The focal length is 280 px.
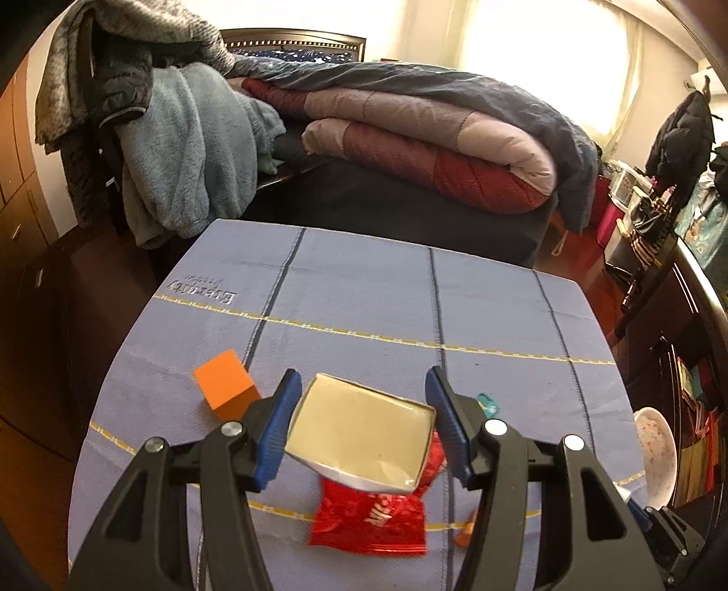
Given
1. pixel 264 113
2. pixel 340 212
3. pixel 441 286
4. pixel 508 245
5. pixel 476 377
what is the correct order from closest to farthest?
pixel 476 377, pixel 441 286, pixel 508 245, pixel 264 113, pixel 340 212

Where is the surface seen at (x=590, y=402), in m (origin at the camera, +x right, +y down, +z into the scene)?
(0.246, 0.115, 0.213)

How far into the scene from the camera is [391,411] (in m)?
0.10

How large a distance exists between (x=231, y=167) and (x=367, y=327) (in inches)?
16.94

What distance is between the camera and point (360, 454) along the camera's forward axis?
8.8cm

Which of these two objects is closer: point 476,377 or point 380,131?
point 476,377

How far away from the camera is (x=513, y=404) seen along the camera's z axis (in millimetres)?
212

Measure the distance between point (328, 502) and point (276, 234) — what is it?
304 mm

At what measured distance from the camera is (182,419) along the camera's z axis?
169 mm

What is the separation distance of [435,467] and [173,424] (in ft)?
0.64

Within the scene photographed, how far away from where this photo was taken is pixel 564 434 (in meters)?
0.19

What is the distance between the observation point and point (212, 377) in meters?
0.17

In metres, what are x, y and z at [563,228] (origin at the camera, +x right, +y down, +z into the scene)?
(0.381, -0.132, 0.427)

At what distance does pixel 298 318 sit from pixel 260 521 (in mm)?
178

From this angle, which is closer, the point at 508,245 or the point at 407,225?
the point at 508,245

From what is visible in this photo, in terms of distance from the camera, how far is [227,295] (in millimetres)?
263

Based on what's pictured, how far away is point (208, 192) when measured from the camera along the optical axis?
44.6cm

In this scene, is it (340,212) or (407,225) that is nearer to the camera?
(407,225)

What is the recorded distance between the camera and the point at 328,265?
1.019 feet

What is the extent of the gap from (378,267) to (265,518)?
271 mm

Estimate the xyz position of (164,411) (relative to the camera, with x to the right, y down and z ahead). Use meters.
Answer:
(-0.162, 0.092, 0.170)

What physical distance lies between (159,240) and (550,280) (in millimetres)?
694

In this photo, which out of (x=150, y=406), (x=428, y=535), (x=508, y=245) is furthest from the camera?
(x=508, y=245)
